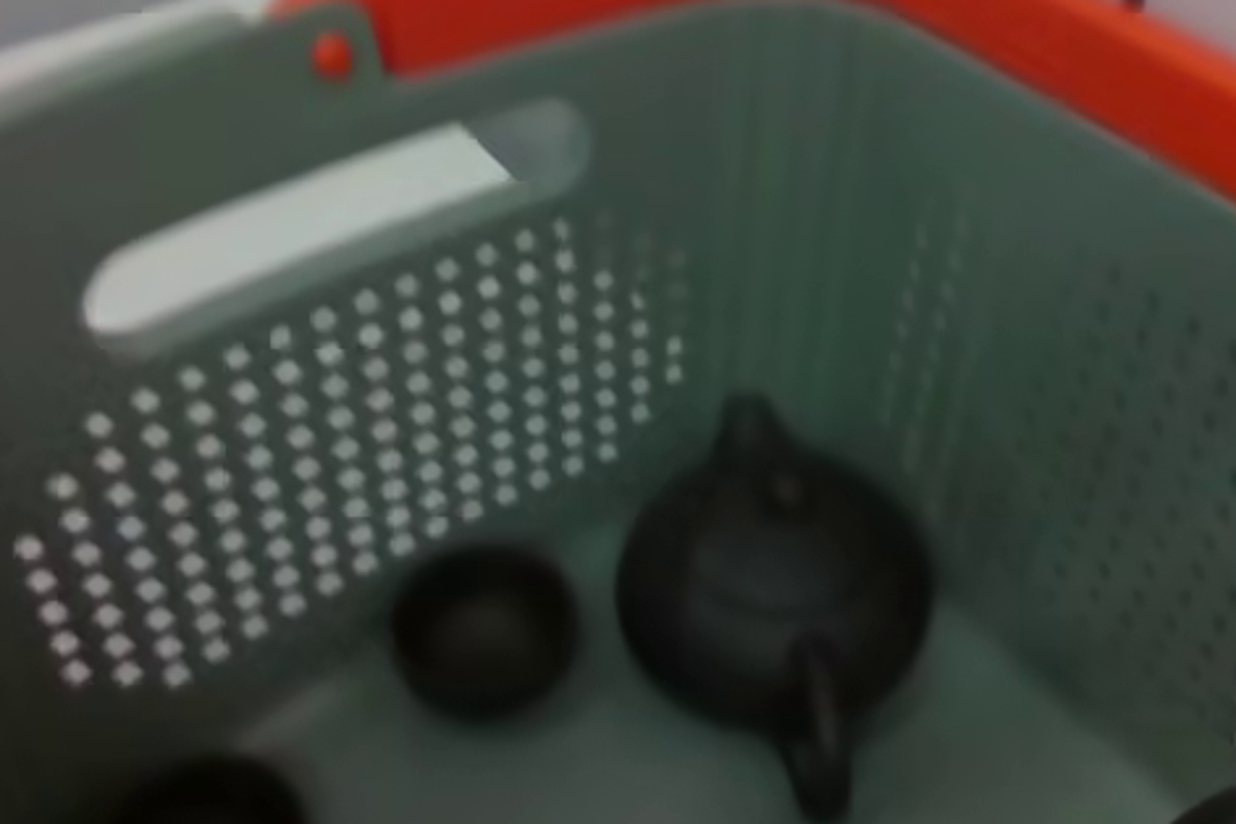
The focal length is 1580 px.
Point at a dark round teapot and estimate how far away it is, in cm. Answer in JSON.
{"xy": [772, 576], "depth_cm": 38.6}
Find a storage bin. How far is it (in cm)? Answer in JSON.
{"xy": [1205, 373], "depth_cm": 33.3}
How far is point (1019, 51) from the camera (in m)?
0.337
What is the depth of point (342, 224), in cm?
54.6
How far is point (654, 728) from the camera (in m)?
0.403
